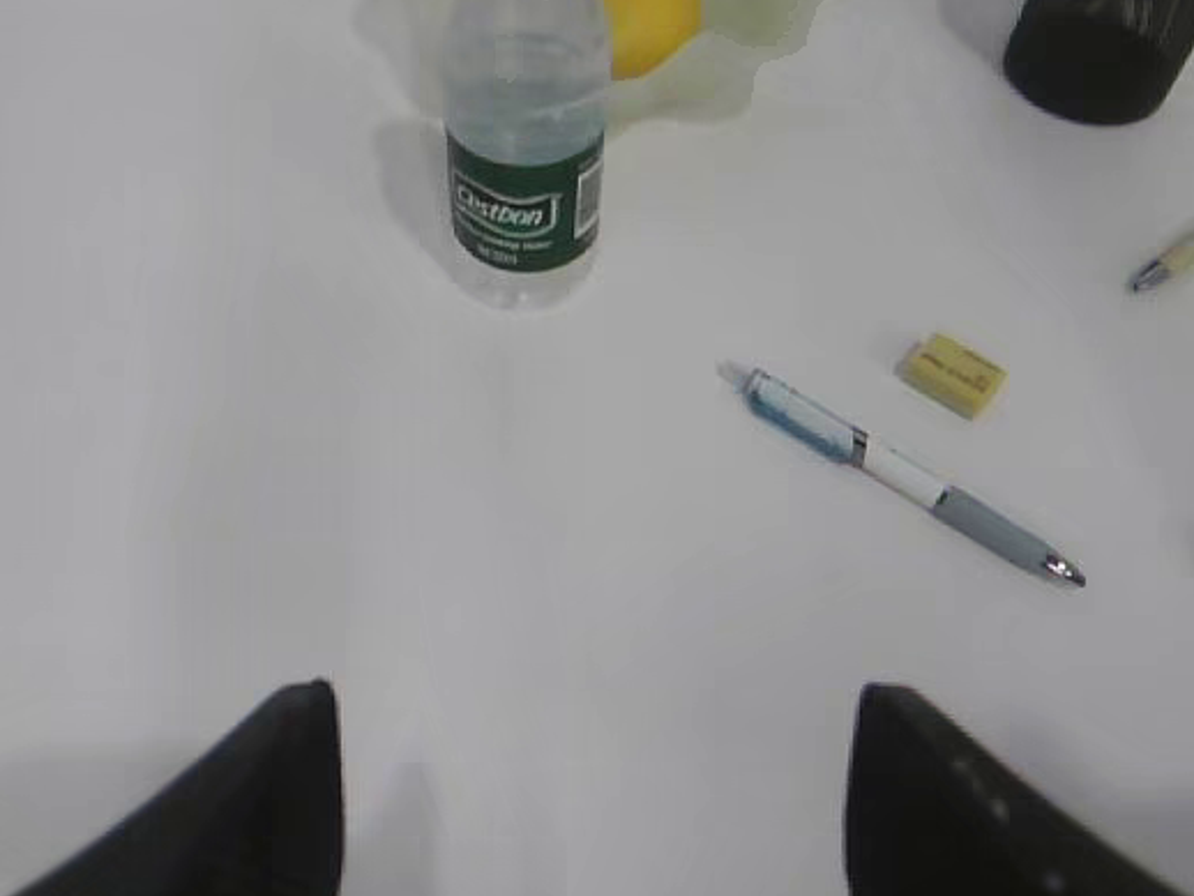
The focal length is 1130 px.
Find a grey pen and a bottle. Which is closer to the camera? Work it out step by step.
Grey pen: pixel (847, 445), depth ≈ 41.6 cm
Bottle: pixel (529, 54), depth ≈ 36.7 cm
Comparison: 36.7 < 41.6
Closer to the camera: bottle
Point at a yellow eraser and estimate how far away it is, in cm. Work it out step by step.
Location: (948, 371)
Opposite edges: (912, 351), (992, 398)
Apparent span = √((992 − 912)² + (398 − 351)²) = 93 px
Real span ≈ 3.4 cm
Distance = focal length × real span ÷ apparent span = 1130 × 3.4 ÷ 93 = 41.3 cm
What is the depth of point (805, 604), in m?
0.386
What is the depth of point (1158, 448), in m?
0.429
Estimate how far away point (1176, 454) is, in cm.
42.8
